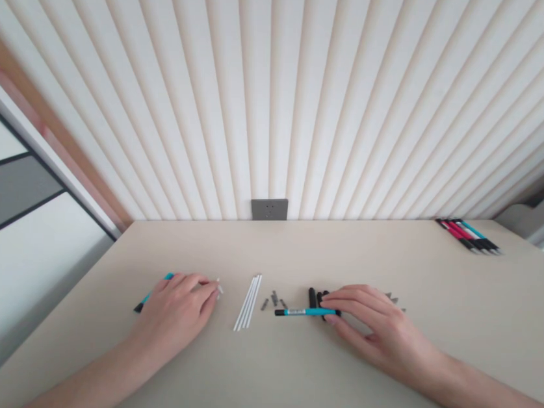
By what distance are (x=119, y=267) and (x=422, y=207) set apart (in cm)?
71.5

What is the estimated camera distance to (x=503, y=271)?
1.461 ft

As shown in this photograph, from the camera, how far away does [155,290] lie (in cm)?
30.3

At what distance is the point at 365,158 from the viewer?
1.050 metres

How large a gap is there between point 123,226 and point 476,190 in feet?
2.911

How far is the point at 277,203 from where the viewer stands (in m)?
0.496

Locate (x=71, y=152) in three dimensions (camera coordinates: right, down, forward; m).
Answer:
(-0.377, -0.129, 0.360)

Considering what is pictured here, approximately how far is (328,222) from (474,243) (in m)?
0.315

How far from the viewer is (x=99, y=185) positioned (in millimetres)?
428

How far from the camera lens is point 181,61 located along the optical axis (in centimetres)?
65.2

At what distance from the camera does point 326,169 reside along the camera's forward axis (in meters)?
1.118

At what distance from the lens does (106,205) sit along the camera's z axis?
476 millimetres

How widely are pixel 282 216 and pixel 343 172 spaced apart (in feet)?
2.570

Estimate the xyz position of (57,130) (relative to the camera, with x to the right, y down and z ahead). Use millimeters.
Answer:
(-369, -167, 325)

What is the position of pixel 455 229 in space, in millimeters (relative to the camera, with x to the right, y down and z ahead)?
(444, 80, 527)

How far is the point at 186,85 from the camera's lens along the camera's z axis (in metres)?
0.708

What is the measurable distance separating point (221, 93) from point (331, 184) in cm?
81.3
